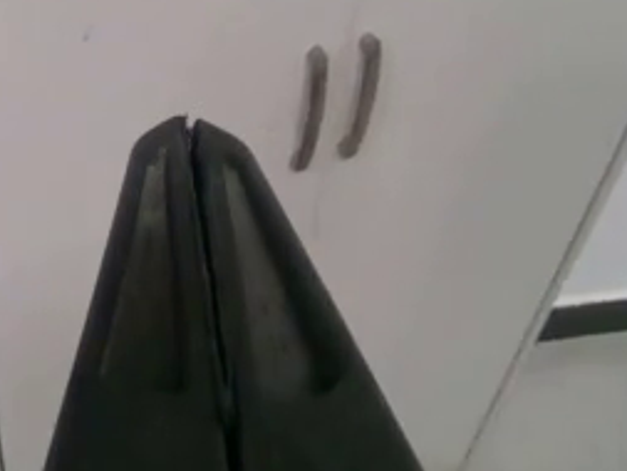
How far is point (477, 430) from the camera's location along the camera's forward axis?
879 millimetres

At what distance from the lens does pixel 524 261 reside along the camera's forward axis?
28.19 inches

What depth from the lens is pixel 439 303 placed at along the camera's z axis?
723 millimetres

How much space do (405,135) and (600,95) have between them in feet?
0.453

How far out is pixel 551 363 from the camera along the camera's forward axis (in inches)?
49.36

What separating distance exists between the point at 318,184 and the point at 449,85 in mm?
106

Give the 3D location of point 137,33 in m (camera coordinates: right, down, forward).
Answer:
(-0.100, -0.115, 0.456)

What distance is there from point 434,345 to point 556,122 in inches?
9.20

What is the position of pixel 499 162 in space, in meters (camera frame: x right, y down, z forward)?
(0.125, -0.053, 0.627)

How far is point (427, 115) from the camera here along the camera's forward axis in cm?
57.4

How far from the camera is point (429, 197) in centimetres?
62.9

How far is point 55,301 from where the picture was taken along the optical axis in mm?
580

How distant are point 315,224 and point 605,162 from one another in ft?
0.718

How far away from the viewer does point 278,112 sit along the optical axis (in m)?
0.527

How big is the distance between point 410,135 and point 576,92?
11.6 cm

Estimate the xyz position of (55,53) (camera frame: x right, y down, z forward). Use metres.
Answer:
(-0.146, -0.104, 0.447)

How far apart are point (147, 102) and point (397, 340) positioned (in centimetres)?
34.7

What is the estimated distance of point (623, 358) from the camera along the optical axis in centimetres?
128.8
